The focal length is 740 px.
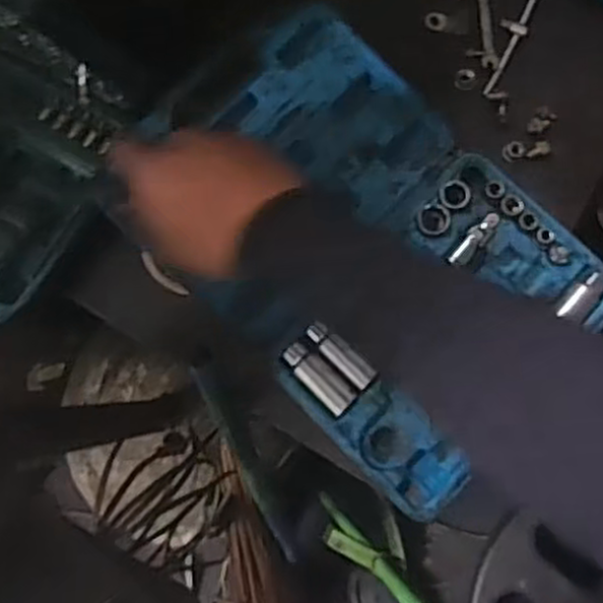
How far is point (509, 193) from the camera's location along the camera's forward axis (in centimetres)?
59.1

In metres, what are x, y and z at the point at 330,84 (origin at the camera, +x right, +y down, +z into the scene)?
(0.024, -0.182, 0.605)

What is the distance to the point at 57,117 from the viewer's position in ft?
2.075

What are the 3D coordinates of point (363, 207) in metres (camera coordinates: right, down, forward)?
(0.052, -0.078, 0.607)

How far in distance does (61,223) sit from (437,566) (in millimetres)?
963

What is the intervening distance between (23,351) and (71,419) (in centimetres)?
13.5

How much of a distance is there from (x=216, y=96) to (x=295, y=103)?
0.064m

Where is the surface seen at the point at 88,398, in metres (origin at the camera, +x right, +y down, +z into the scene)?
(-0.308, 0.134, 1.198)

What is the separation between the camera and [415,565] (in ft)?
4.322

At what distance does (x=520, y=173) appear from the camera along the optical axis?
2.050 ft

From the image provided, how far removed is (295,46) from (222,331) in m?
0.240

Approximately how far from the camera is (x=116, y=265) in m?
0.623

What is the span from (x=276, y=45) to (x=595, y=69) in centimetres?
28.5

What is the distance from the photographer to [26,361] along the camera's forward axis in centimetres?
124.2

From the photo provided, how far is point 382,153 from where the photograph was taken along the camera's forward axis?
23.99 inches

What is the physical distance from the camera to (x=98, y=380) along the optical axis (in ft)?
3.936

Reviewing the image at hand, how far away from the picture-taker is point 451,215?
0.595 m
